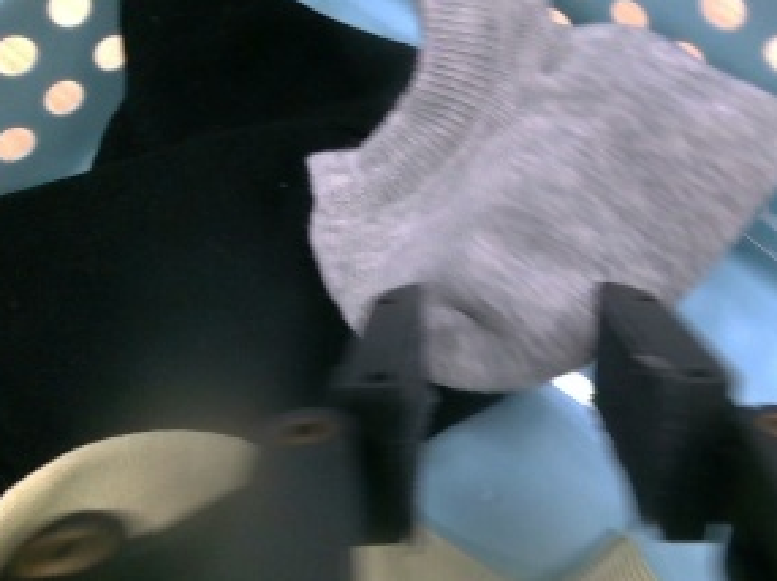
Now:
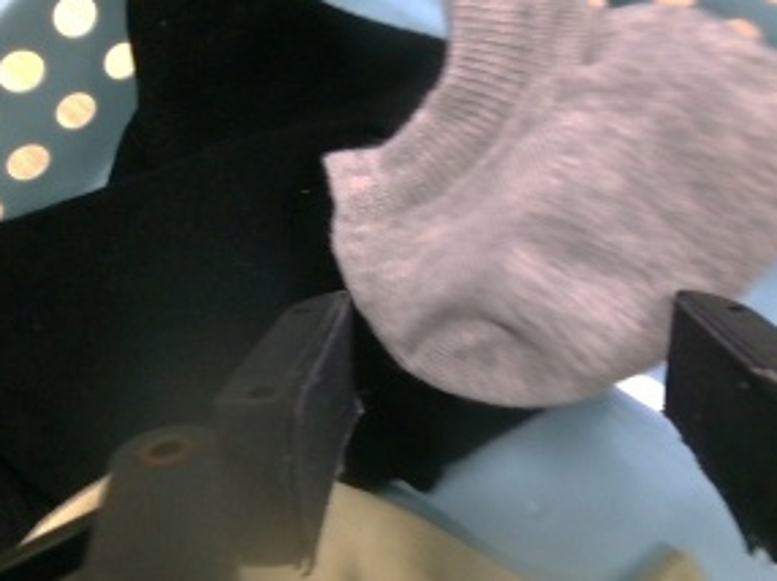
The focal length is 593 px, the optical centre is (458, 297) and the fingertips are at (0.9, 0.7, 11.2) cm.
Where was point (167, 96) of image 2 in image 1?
[154, 88]
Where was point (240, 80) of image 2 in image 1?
[225, 76]
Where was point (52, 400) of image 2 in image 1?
[24, 376]
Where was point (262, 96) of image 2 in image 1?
[245, 93]
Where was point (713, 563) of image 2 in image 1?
[649, 548]
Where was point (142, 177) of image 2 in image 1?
[125, 164]
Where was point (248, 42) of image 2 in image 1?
[235, 41]
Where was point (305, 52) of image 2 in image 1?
[288, 54]
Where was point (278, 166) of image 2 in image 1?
[258, 160]
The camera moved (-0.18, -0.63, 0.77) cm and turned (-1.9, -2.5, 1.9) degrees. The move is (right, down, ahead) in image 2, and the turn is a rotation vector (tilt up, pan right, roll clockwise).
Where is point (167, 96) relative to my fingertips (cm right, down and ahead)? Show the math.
Match in image 1: (154, 88)
Lens distortion: small
Without the rotation = (154, 88) rotated by (1.9, 2.5, -1.9) degrees = (176, 80)
Shift in y = 80 - 96 = -16 px
Pixels from centre = 80 - 297 = -217 px
Depth = (focal length * move down - pixels from centre * move ahead) / shift = (593 * (-0.63) - (-217) * 0.77) / (-16) = (-373.59 - (-167.09)) / (-16) = -206.5 / (-16) = 12.9 cm
Right of the camera = (x - centre x) * depth / focal length = (167 - 458) * 12.9 / 593 = -6.3 cm
Down from the camera = (y - centre y) * depth / focal length = (96 - 297) * 12.9 / 593 = -4.4 cm
Offset = (right, down, depth) - fingertips = (-6.3, -4.4, 12.9) - (0.9, 0.7, 11.2) = (-7.2, -5.1, 1.7) cm
Between the fingers? no
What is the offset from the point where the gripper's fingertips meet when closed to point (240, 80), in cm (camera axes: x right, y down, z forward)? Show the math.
Match in image 1: (225, 76)
Lens distortion: small
Without the rotation = (225, 76) rotated by (1.9, 2.5, -1.9) degrees = (244, 65)
Shift in y = 65 - 80 = -15 px
Pixels from centre = 65 - 297 = -232 px
Depth = (focal length * move down - pixels from centre * move ahead) / shift = (593 * (-0.63) - (-232) * 0.77) / (-15) = (-373.59 - (-178.64)) / (-15) = -194.95 / (-15) = 13.0 cm
Right of the camera = (x - centre x) * depth / focal length = (240 - 458) * 13.0 / 593 = -4.8 cm
Down from the camera = (y - centre y) * depth / focal length = (80 - 297) * 13.0 / 593 = -4.8 cm
Offset = (right, down, depth) - fingertips = (-4.8, -4.8, 13.0) - (0.9, 0.7, 11.2) = (-5.7, -5.5, 1.8) cm
Between the fingers? no
